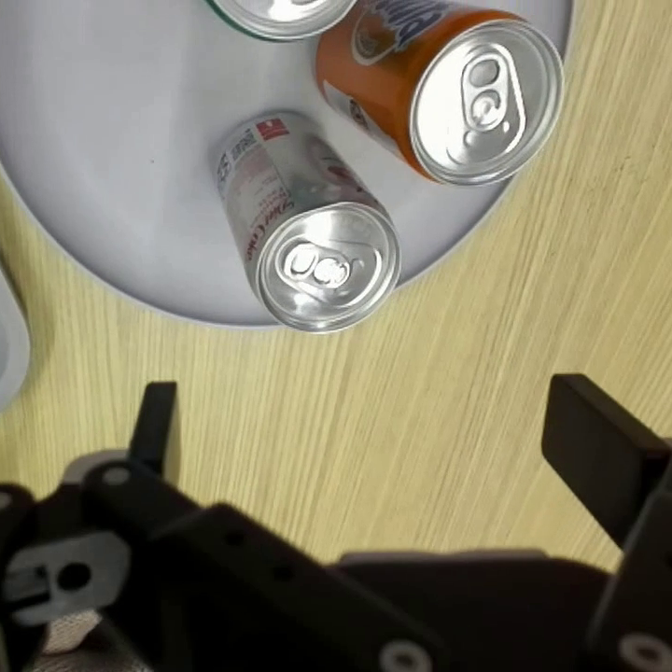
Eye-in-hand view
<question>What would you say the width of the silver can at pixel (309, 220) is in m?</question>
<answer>0.05</answer>
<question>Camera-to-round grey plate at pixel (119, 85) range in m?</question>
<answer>0.30</answer>
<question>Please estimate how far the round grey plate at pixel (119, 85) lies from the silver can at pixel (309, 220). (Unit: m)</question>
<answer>0.12</answer>
